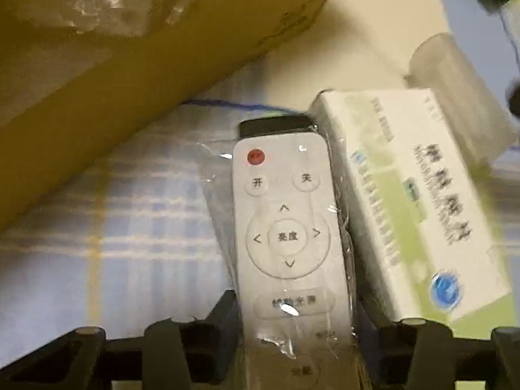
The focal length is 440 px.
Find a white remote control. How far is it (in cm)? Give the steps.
Position in the image: (294, 299)
Edges: (237, 282), (345, 272)
Apparent size = √((345 - 237)² + (282 - 272)²) = 108 px
Actual size ≈ 3.9 cm
Depth = focal length · actual size / apparent size = 440 · 3.9 / 108 = 15.9 cm
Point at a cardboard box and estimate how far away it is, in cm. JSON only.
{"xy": [12, 58], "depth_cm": 8.0}
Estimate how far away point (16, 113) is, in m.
0.097
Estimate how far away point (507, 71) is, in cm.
31.1
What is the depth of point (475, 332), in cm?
21.1
